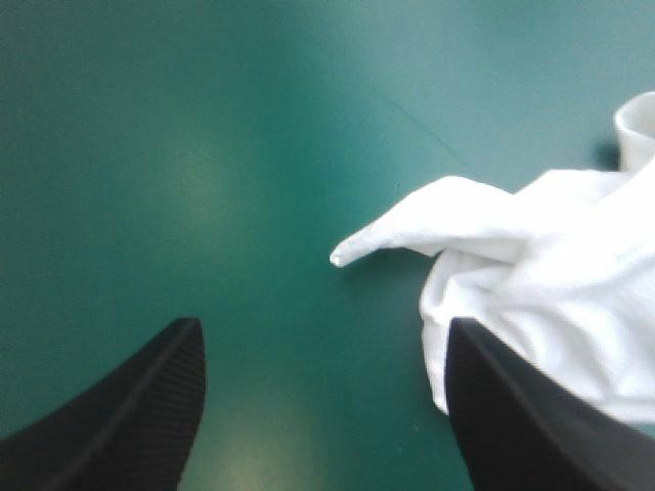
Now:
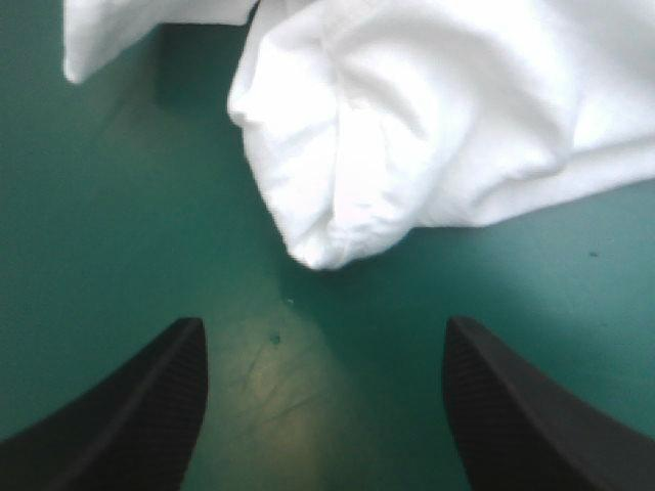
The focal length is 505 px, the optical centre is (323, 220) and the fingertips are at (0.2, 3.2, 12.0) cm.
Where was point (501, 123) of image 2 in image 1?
[579, 369]
